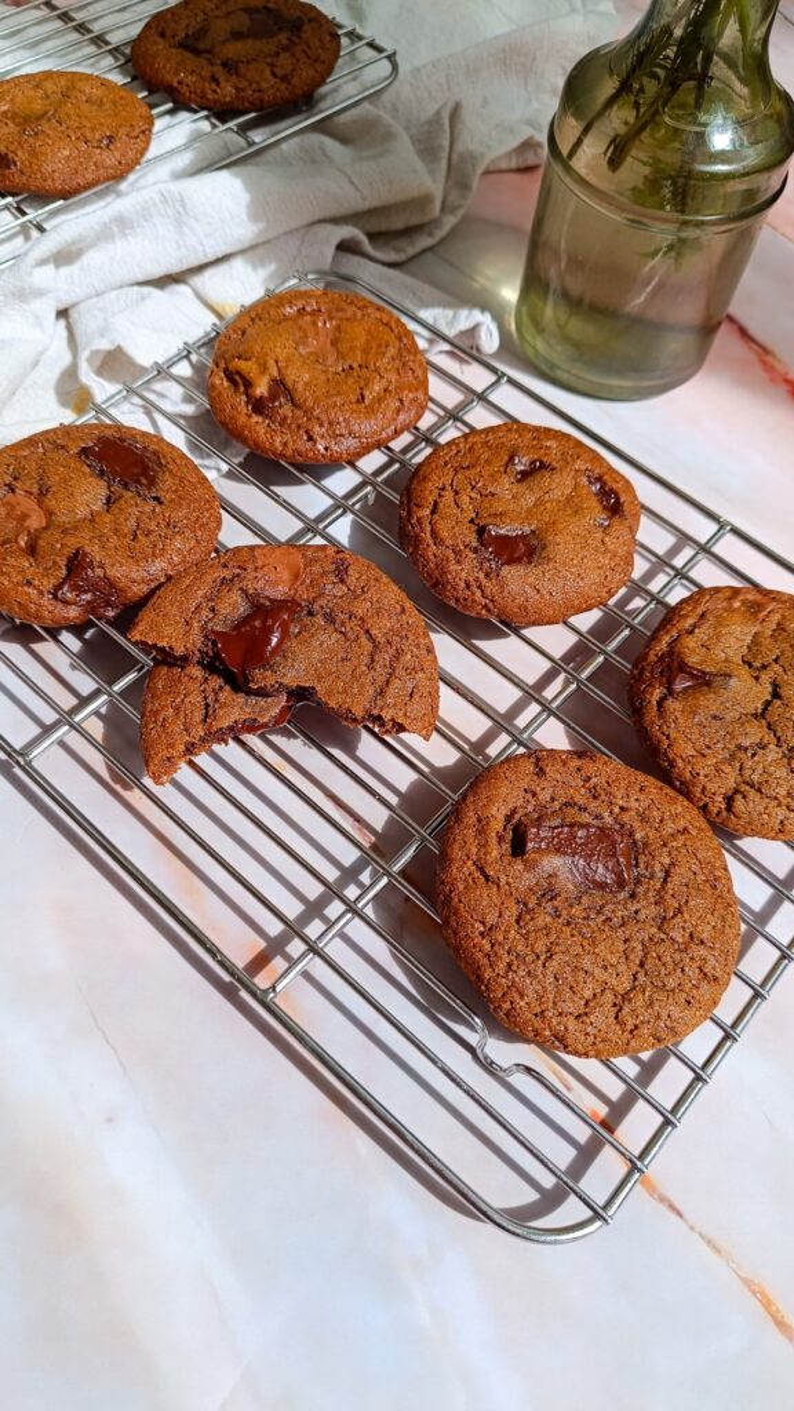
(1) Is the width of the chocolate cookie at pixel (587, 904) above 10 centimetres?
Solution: No.
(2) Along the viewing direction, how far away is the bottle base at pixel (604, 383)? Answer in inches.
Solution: 21.3
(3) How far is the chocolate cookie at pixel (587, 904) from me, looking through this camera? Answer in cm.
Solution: 40.7
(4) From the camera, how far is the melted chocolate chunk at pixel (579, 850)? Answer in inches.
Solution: 16.3
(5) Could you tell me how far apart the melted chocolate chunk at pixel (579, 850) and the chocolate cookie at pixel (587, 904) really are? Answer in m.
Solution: 0.014
